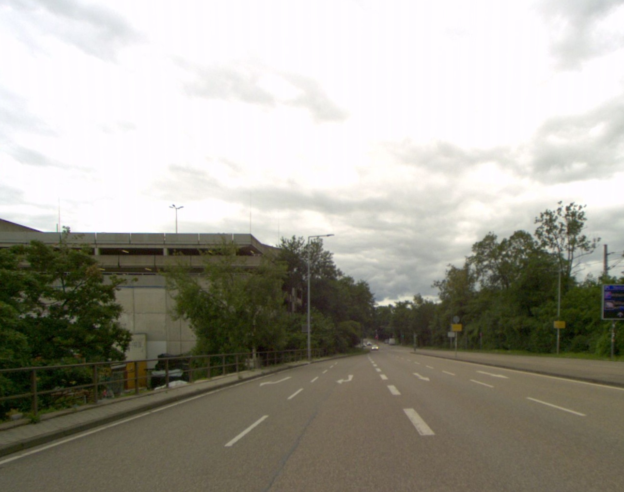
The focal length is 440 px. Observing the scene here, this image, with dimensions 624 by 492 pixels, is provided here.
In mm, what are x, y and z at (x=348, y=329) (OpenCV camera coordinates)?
(6020, 13146, 68907)

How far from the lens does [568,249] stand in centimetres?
4039

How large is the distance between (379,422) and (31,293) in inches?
368

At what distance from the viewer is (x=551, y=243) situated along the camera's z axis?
145 feet

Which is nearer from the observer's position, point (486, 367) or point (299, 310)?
point (486, 367)

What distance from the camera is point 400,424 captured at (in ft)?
26.3

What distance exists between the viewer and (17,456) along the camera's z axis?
719cm

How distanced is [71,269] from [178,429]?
6.52 m

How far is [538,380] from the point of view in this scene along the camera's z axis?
48.9 feet

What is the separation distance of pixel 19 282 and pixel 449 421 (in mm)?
10333

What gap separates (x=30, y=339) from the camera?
1246 centimetres

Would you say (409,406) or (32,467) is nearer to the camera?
(32,467)

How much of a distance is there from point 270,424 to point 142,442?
242cm

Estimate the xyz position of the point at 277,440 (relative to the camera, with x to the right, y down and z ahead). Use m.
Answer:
(-0.61, 3.41, 7.43)

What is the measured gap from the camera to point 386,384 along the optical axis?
16.7m

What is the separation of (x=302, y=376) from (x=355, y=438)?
16136 mm

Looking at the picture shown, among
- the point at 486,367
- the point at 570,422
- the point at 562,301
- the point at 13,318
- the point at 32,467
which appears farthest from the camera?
the point at 562,301

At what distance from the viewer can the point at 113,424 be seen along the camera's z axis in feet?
32.1

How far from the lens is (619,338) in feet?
89.1

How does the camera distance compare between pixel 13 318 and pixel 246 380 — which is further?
pixel 246 380

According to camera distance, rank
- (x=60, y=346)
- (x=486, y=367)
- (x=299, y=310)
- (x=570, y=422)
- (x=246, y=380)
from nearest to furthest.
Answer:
(x=570, y=422) → (x=60, y=346) → (x=246, y=380) → (x=486, y=367) → (x=299, y=310)

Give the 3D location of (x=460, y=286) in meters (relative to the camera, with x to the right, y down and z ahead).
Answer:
(26.59, 6.77, 75.56)

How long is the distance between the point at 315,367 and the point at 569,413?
78.8ft
